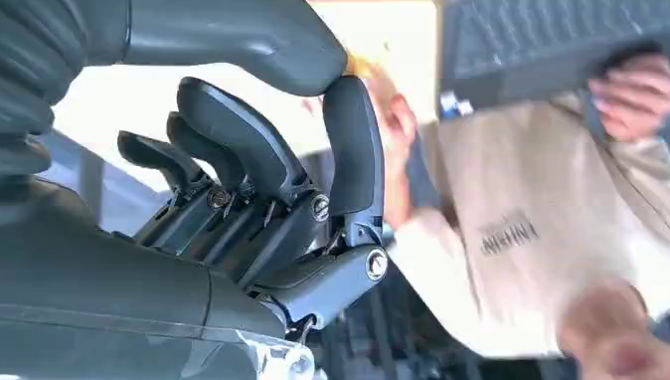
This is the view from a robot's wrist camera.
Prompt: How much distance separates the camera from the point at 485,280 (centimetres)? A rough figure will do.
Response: The camera sees the point at 485,280 at a depth of 73cm.

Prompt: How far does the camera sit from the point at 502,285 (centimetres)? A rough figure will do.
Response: Along the camera's viewing axis, the point at 502,285 is 71cm out.

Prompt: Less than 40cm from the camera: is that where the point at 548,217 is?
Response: No

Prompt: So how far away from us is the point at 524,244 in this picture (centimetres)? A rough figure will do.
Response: Measured from the camera, the point at 524,244 is 71cm away.

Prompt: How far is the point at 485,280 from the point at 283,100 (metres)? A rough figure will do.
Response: The point at 485,280 and the point at 283,100 sit about 0.47m from each other.

